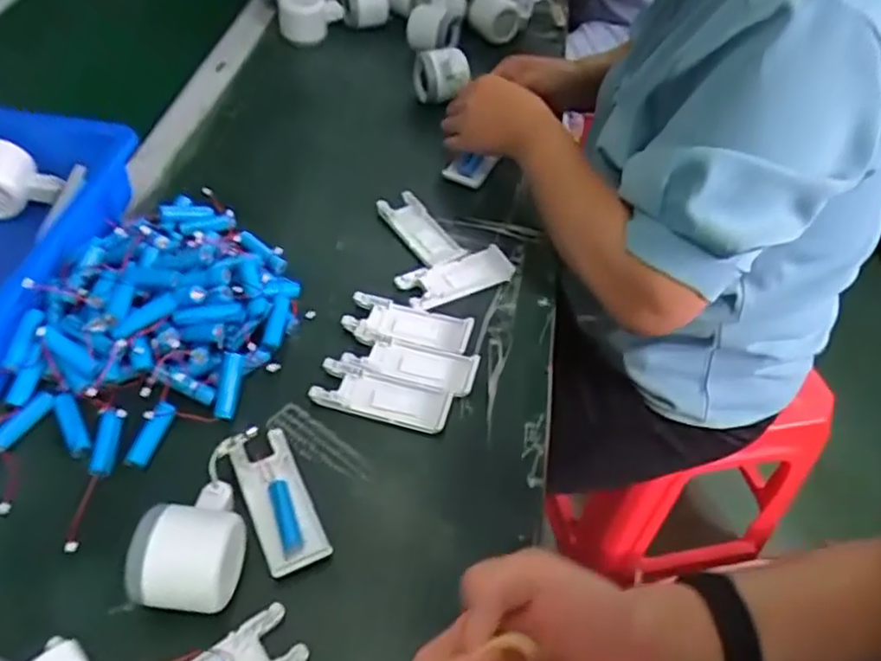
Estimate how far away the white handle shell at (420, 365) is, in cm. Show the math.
Opposite edges: (361, 359), (474, 381)
Physical size ≈ 9.1 cm
Size in pixels = √((474 - 361)² + (381 - 359)²) = 115 px
Focal length ≈ 690 px
Depth = focal length · physical size / size in pixels = 690 · 9.1 / 115 = 54.6 cm
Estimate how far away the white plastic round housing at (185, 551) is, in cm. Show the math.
Opposite edges: (125, 559), (244, 558)
Physical size ≈ 7.3 cm
Size in pixels = √((244 - 125)² + (559 - 558)²) = 119 px
Depth = focal length · physical size / size in pixels = 690 · 7.3 / 119 = 42.3 cm
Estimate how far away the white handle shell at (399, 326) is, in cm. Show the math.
Opposite edges: (342, 316), (467, 344)
Physical size ≈ 10.5 cm
Size in pixels = √((467 - 342)² + (344 - 316)²) = 128 px
Depth = focal length · physical size / size in pixels = 690 · 10.5 / 128 = 56.6 cm
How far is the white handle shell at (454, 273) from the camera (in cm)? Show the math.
Opposite edges: (410, 300), (514, 265)
Physical size ≈ 9.6 cm
Size in pixels = √((514 - 410)² + (300 - 265)²) = 110 px
Depth = focal length · physical size / size in pixels = 690 · 9.6 / 110 = 60.2 cm
